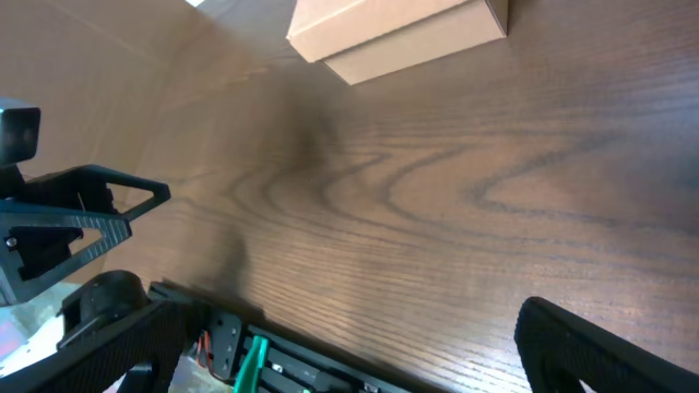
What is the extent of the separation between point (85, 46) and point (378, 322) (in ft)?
3.14

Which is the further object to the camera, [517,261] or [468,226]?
[468,226]

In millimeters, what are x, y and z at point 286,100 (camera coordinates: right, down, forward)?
(-90, -143, 537)

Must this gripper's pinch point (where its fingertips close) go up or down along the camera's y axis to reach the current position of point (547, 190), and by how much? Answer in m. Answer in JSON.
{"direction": "up", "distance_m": 0.038}

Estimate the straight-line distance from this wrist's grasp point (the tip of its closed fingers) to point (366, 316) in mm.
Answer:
255

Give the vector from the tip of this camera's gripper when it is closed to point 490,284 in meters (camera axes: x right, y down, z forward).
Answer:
(0.112, 0.034, 0.177)

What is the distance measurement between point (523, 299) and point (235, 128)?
520 mm

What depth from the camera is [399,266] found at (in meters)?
0.33

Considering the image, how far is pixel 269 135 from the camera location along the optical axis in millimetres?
538

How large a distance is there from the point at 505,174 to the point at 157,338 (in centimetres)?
27.4

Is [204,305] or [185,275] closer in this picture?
[204,305]

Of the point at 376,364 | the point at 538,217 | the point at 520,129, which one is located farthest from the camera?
the point at 376,364

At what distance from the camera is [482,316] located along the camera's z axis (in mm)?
270

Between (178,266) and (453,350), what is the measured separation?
49.6 cm

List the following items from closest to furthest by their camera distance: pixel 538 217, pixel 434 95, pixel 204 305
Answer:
pixel 538 217 < pixel 434 95 < pixel 204 305

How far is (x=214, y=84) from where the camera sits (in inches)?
28.91

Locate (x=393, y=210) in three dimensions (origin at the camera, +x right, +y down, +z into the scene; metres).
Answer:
(0.047, 0.015, 0.350)

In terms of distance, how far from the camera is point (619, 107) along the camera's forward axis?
250 mm

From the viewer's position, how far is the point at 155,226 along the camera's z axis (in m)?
0.72

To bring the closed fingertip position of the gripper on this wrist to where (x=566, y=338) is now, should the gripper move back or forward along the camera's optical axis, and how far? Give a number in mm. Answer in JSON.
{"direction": "back", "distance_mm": 23}

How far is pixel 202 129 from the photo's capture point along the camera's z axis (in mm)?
705

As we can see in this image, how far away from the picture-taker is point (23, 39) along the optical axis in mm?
765

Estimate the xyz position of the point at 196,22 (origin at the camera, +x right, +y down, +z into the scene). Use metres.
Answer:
(-0.401, -0.461, 0.939)

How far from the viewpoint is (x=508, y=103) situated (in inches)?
12.00

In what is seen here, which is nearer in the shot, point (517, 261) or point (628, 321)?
point (628, 321)

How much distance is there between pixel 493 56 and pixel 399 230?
0.608 ft

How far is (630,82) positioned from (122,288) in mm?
501
